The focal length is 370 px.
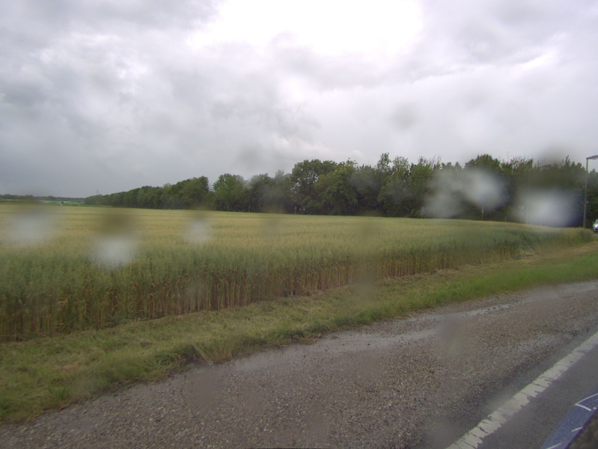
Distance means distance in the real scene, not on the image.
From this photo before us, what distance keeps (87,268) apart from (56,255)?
2.70 ft

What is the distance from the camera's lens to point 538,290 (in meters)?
8.39

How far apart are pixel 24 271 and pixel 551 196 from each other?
6913 cm

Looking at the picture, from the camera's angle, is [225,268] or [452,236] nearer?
[225,268]

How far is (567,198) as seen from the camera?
56.6 meters

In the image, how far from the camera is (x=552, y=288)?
8.61 m

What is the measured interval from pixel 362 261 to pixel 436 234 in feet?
17.8

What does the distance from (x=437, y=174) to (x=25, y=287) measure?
8140 cm

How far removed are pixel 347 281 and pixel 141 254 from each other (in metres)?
5.27

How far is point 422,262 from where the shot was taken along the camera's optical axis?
11811 mm

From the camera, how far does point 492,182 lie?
6245 centimetres

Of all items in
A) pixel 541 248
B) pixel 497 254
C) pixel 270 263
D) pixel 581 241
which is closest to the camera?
pixel 270 263

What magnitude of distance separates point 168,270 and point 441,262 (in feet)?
30.5

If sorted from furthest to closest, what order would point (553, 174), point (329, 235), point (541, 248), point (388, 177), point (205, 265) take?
point (388, 177) > point (553, 174) > point (541, 248) > point (329, 235) > point (205, 265)

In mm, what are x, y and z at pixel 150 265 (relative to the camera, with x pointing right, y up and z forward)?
(-2688, -718, 6640)

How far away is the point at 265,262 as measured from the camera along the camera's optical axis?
7608 mm

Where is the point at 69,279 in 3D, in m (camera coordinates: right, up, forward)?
(-3.45, -0.80, 5.49)

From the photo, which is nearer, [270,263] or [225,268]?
[225,268]

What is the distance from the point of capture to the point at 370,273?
10231 millimetres

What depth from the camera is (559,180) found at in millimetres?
63058

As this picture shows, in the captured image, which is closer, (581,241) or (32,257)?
(32,257)

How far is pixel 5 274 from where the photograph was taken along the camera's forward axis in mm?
5003

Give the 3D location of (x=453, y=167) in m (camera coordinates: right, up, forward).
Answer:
(30.05, 10.77, 73.11)
